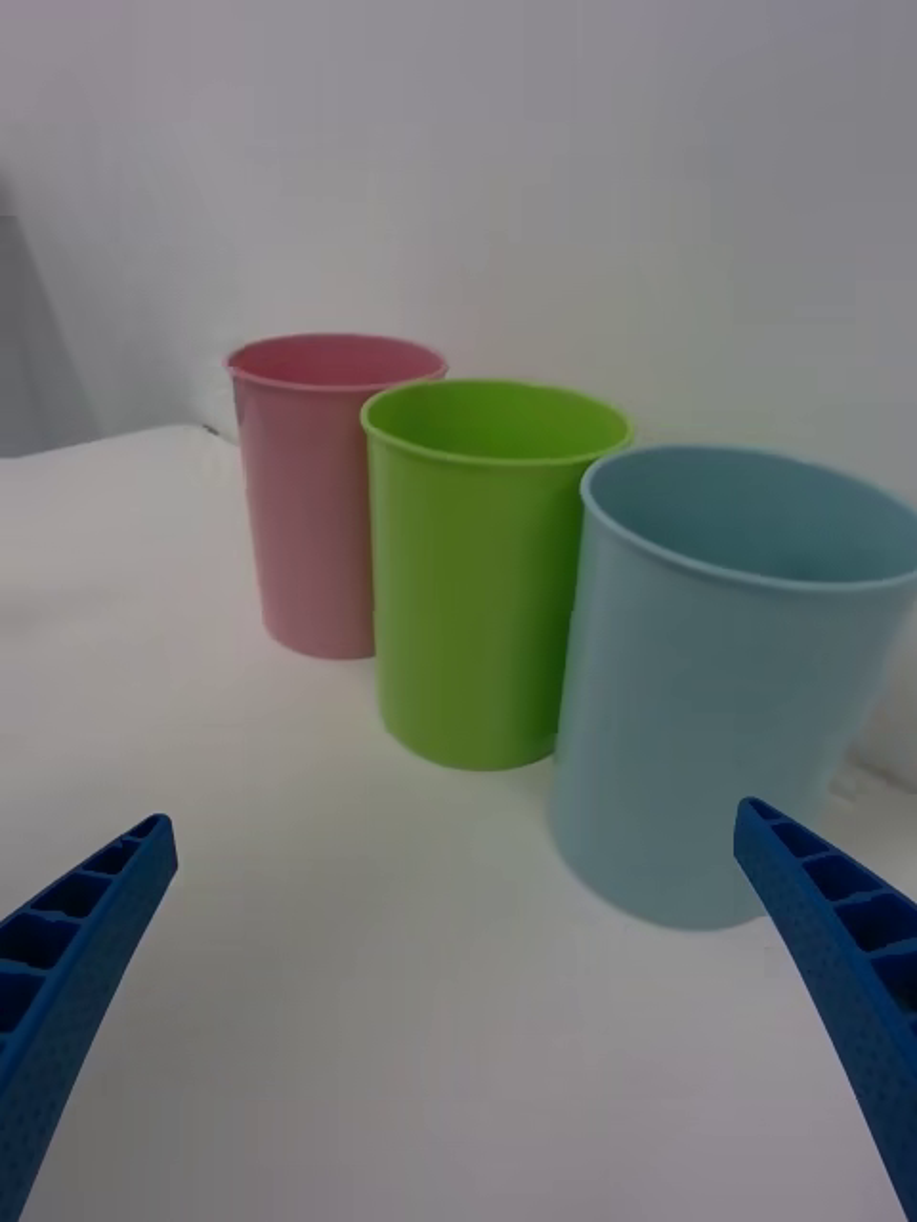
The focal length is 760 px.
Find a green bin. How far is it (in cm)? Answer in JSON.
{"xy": [476, 520], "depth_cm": 40.2}
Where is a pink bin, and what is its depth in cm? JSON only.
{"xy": [304, 447], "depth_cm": 51.3}
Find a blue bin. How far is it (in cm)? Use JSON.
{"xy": [707, 631], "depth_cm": 30.9}
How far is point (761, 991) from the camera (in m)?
0.379
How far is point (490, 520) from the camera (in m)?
0.400
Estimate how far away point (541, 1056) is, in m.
0.347
